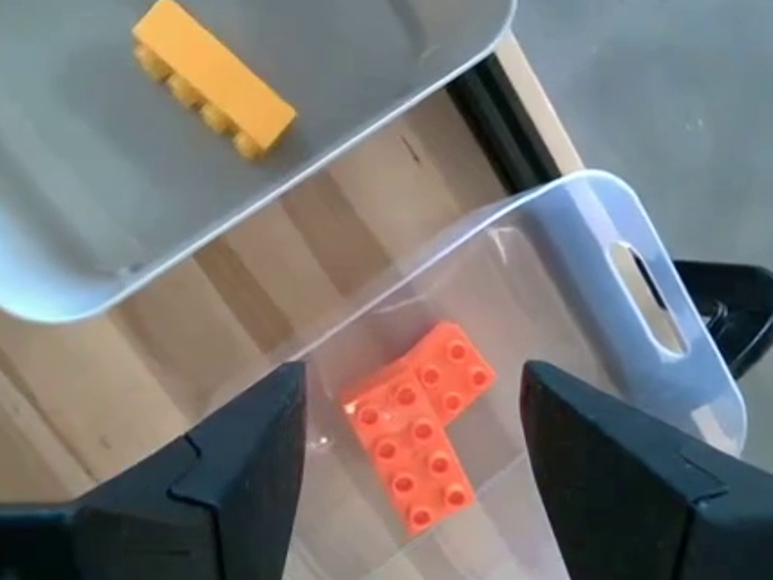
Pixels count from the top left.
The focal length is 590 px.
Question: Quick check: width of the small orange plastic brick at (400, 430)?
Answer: ~31 mm.

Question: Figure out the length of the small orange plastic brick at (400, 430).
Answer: ~64 mm.

